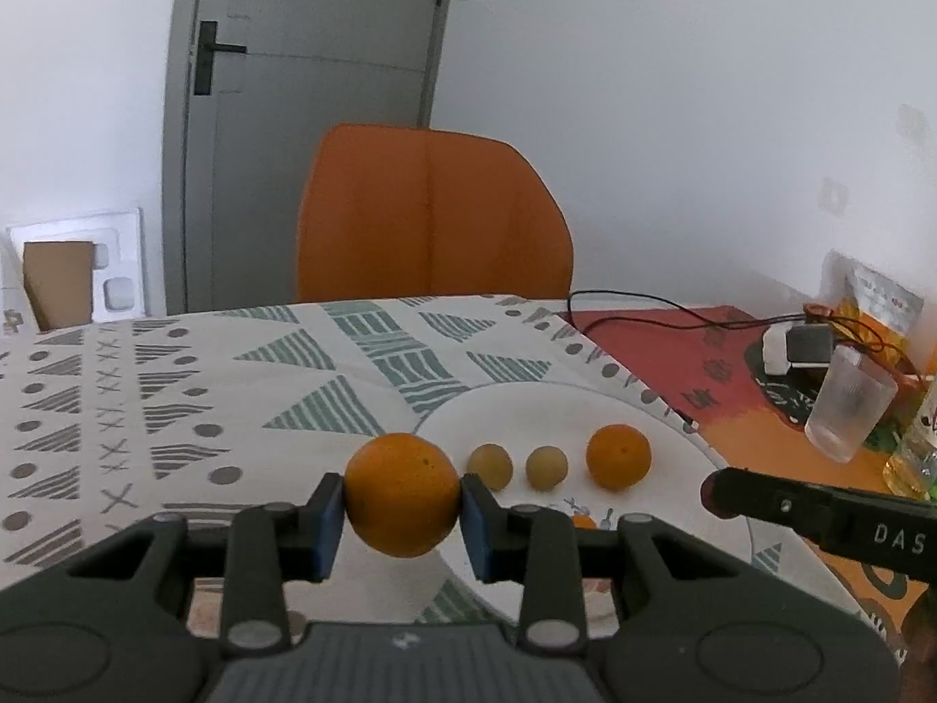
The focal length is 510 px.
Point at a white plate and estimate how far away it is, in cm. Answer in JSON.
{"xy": [521, 419], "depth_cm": 32.1}
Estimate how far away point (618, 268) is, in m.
1.025
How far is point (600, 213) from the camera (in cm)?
104.6
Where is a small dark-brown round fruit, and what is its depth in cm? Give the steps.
Pixel: (548, 465)
Edges: (546, 446), (546, 491)
Apparent size = 491 − 446 = 45 px
True size ≈ 2.7 cm
Depth = focal length × true size / apparent size = 510 × 2.7 / 45 = 30.6 cm
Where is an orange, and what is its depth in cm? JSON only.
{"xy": [400, 480], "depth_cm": 13.5}
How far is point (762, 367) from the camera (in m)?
0.537
